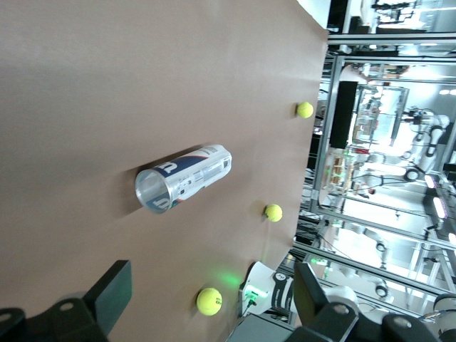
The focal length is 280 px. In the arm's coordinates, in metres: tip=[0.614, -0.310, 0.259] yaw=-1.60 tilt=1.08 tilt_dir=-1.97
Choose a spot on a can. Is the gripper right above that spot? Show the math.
Can: pixel (184, 179)
Spot straight below the gripper: left of the picture
Error right in the picture ≈ 0.221 m
Error up in the picture ≈ -0.068 m
Picture right, in the arm's axes = (cos(yaw), sin(yaw)) = (cos(-1.60), sin(-1.60)) = (-0.029, -1.000)
Picture up, in the arm's axes = (-sin(yaw), cos(yaw)) = (1.000, -0.029)
Move = error right · picture right + error up · picture up = 0.221 · (-0.029, -1.000) + (-0.068) · (1.000, -0.029) = (-0.074, -0.219) m
New position = tip + move = (0.614, -0.310) + (-0.074, -0.219) = (0.540, -0.529) m
Length of the move = √((-0.074)² + (-0.219)²) = 0.231 m
Lined up (within 0.02 m)? 0.231 ≥ 0.02, so no
